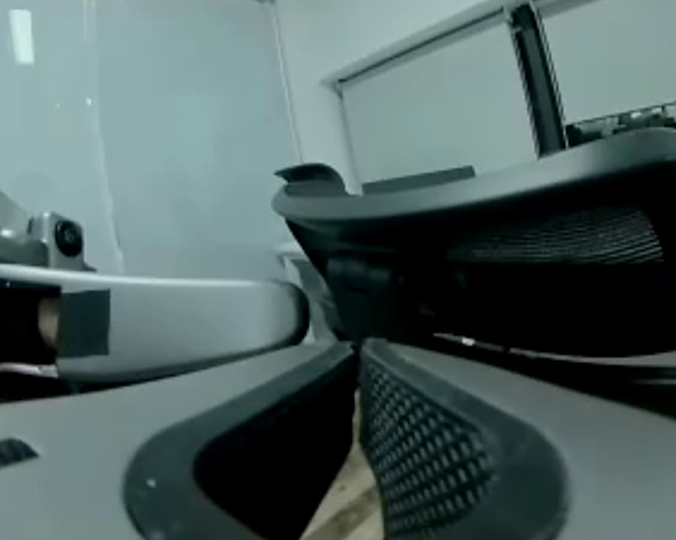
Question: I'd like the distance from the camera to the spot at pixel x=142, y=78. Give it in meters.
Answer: 1.588

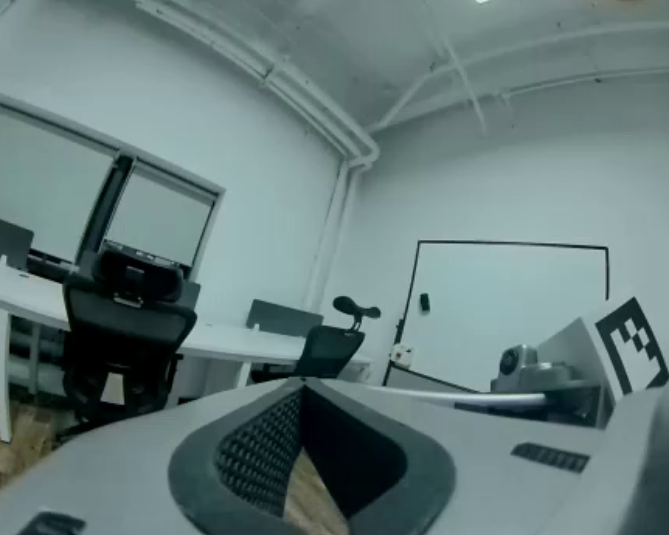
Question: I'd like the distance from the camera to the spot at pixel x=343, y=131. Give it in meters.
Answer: 2.120

